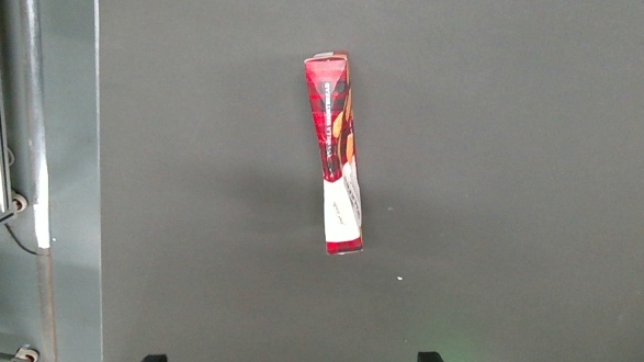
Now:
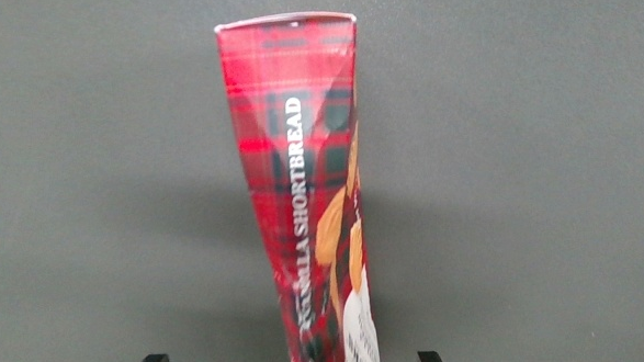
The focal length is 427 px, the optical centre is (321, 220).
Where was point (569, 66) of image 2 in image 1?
[451, 63]
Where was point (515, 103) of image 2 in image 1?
[426, 80]
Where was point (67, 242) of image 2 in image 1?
[217, 143]
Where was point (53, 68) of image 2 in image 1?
[218, 62]
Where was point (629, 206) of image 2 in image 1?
[483, 131]
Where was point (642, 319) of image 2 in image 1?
[493, 189]
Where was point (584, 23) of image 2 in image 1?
[456, 44]
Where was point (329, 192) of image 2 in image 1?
[337, 112]
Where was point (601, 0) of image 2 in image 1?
[463, 34]
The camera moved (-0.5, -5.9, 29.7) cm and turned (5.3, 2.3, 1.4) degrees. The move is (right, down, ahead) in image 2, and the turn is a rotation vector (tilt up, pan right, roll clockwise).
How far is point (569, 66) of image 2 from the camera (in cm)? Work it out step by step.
Match in image 1: (451, 63)
Lens distortion: small
With the camera's turn undone = (451, 63) rotated by (-5.3, -2.3, -1.4) degrees = (426, 105)
Shift in x = 426 - 569 = -143 px
Pixels from centre = 426 - 321 = 105 px
Depth = (focal length * move right - pixels from centre * move ahead) / shift = (427 * (-0.5) - 105 * 29.7) / (-143) = (-213.5 - 3118.5) / (-143) = -3332 / (-143) = 23.3 cm
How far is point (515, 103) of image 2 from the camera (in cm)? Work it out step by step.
Match in image 1: (426, 80)
Lens distortion: small
With the camera's turn undone = (426, 80) rotated by (-5.3, -2.3, -1.4) degrees = (403, 121)
Shift in x = 403 - 515 = -112 px
Pixels from centre = 403 - 321 = 82 px
Depth = (focal length * move right - pixels from centre * move ahead) / shift = (427 * (-0.5) - 82 * 29.7) / (-112) = (-213.5 - 2435.4) / (-112) = -2648.9 / (-112) = 23.7 cm
